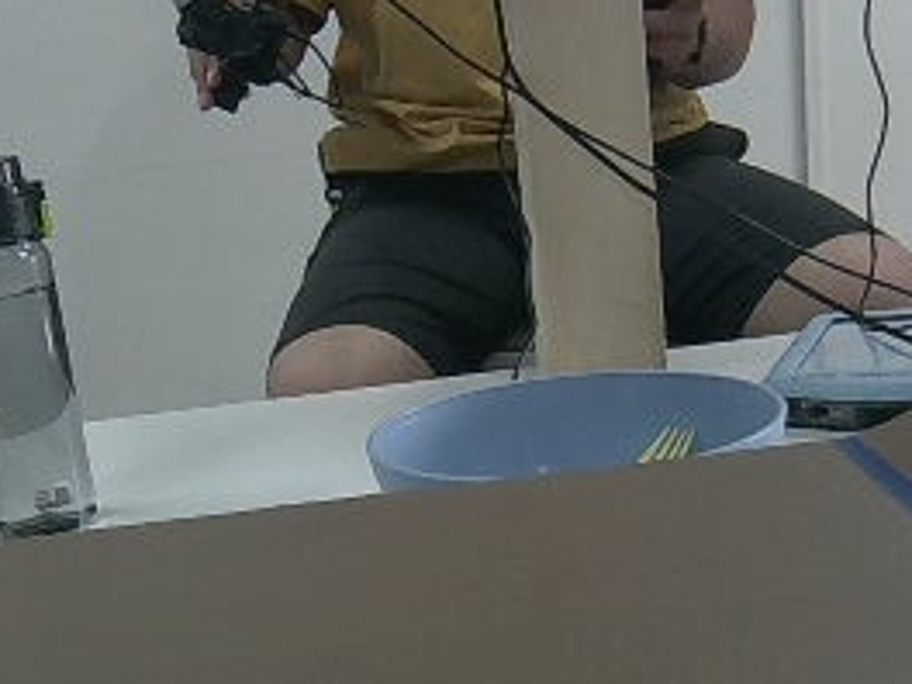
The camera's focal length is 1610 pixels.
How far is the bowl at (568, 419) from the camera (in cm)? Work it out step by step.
Physical size: about 19.8 cm
Edges: (366, 444), (779, 401)
Size in pixels = sqrt((779 - 366)^2 + (444 - 401)^2) = 415 px
Distance from the camera = focal length * physical size / size in pixels = 1610 * 19.8 / 415 = 76.8 cm
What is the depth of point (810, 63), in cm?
241.3
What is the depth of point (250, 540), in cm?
62.6
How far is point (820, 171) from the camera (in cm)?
246.9
